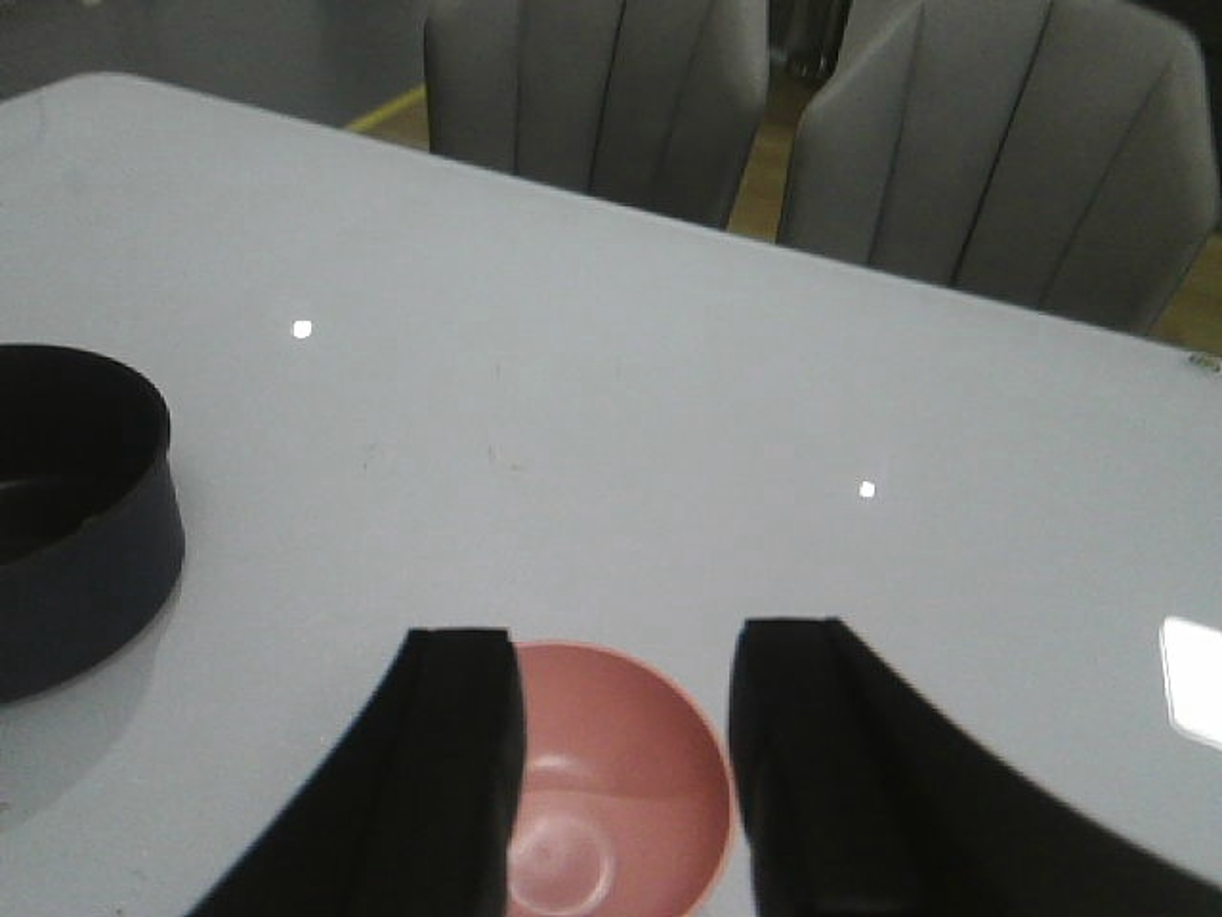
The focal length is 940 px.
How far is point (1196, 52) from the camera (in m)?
1.050
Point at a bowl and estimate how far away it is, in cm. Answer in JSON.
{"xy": [90, 526], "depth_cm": 39.2}
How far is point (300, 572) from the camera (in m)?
0.493
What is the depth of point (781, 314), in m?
0.758
